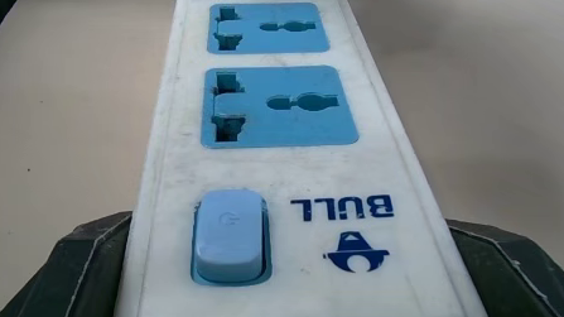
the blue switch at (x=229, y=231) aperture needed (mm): 10
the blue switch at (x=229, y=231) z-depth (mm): 75
